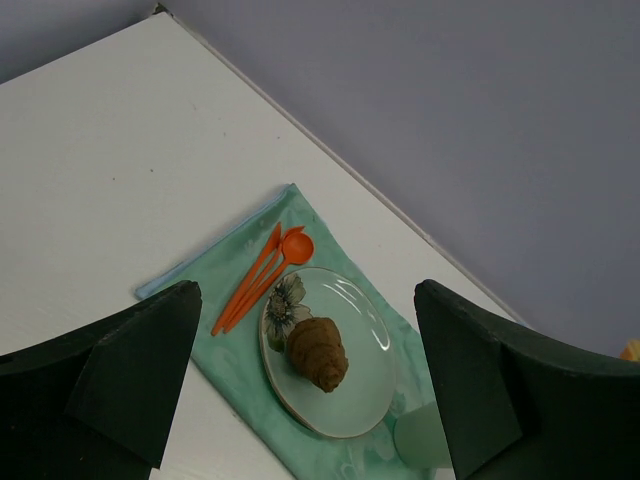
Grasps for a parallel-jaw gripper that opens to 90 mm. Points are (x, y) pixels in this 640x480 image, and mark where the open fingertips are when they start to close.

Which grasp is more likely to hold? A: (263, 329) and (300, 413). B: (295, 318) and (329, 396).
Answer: B

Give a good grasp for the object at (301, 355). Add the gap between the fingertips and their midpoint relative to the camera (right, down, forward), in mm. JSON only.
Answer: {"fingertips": [[309, 316], [316, 401]], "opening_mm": 89, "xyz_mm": [-10, 113, 399]}

